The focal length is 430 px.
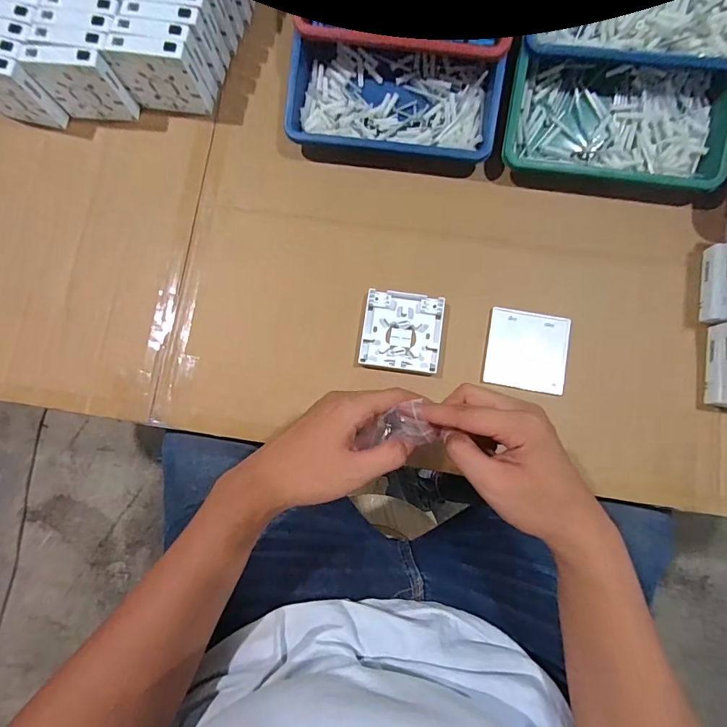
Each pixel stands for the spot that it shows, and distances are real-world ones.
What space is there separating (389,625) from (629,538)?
285 millimetres

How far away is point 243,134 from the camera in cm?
53.4

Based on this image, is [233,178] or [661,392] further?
[233,178]

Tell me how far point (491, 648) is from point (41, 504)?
4.332ft

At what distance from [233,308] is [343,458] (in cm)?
26.5

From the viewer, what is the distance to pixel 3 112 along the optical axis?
0.536m

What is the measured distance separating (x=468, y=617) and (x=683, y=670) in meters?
1.238

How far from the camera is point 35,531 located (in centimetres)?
117.6

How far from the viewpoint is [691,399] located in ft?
1.530

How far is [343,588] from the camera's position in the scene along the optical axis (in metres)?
0.391

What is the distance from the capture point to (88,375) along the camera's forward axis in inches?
19.49

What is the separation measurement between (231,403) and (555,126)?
0.493 m

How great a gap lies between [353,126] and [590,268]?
0.326 metres

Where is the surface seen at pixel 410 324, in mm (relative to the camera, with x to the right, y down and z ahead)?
(52, -44, 483)

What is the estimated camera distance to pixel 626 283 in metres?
0.486

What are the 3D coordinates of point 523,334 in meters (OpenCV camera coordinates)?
(0.179, -0.032, 0.478)

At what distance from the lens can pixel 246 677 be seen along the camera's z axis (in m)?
0.344

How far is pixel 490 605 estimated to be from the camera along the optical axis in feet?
1.296

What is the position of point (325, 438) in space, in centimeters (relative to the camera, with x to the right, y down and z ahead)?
(-2.9, 5.7, 32.9)
